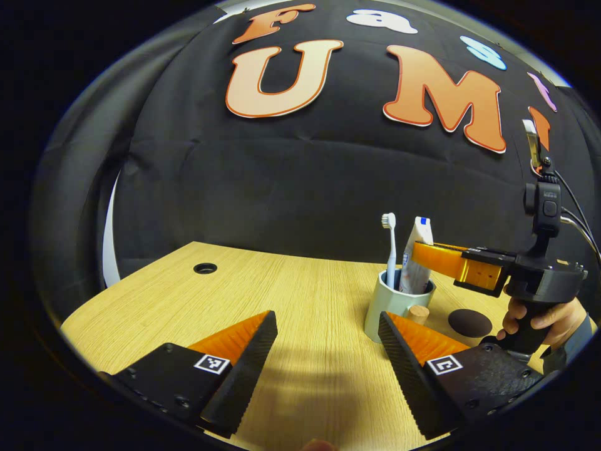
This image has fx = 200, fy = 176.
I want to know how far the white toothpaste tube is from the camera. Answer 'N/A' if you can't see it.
212 mm

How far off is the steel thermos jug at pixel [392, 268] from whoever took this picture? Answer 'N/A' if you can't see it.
N/A

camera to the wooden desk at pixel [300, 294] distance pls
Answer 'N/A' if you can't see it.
358 mm

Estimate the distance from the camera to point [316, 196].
475 mm

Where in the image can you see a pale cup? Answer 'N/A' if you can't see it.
[381, 305]

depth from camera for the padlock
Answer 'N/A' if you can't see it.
N/A

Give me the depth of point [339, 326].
268 mm

